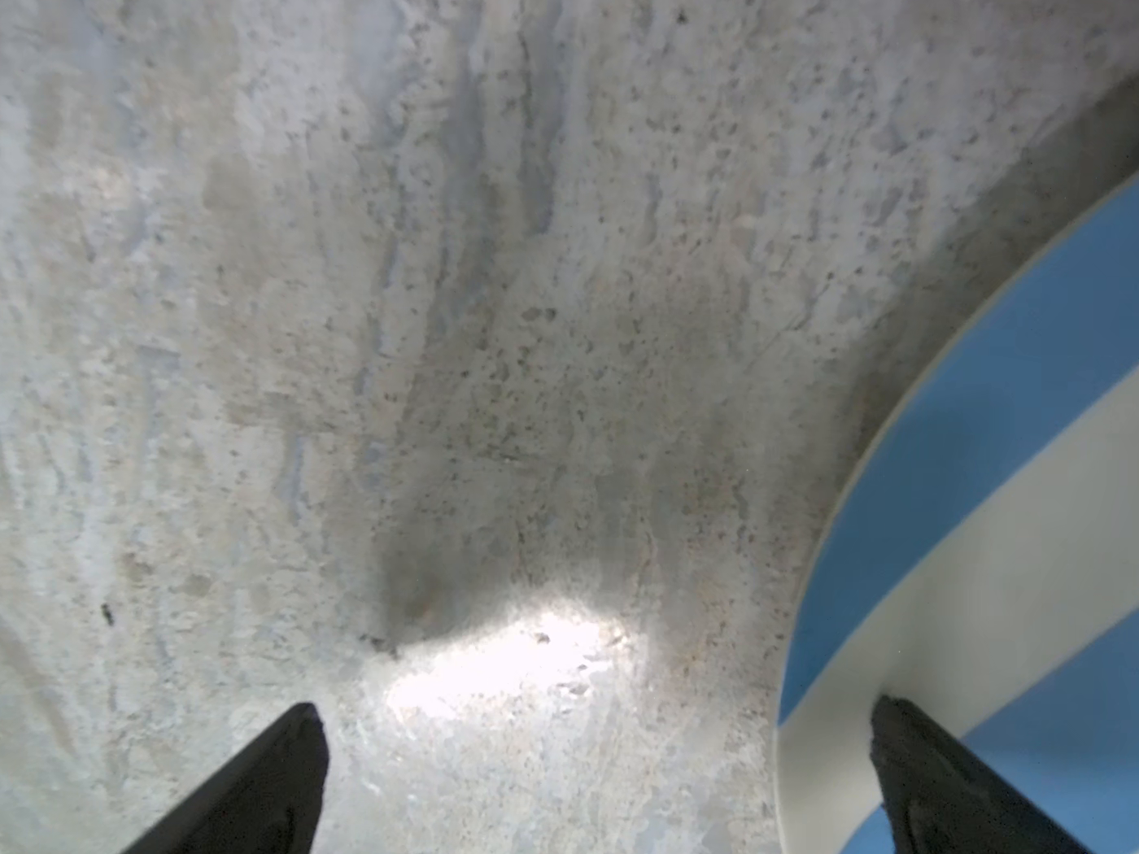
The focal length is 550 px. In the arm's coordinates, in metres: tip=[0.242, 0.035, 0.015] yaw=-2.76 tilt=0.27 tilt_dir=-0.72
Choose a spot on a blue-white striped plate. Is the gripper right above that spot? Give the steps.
Blue-white striped plate: at (1085, 567)
Spot straight below the gripper: (596, 685)
Error right in the image ≈ 0.077 m
Error up in the image ≈ 0.031 m
Image right, in the arm's axes = (cos(yaw), sin(yaw)) = (cos(-2.76), sin(-2.76)) = (-0.928, -0.372)
Image up, in the arm's axes = (-sin(yaw), cos(yaw)) = (0.372, -0.928)
Move = error right × image right + error up × image up = 0.077 × (-0.928, -0.372) + 0.031 × (0.372, -0.928) = (-0.060, -0.057) m
New position = tip + move = (0.242, 0.035) + (-0.060, -0.057) = (0.182, -0.022) m
Distance to move = √((-0.060)² + (-0.057)²) = 0.083 m
Lined up (within 0.02 m)? 0.083 ≥ 0.02, so no
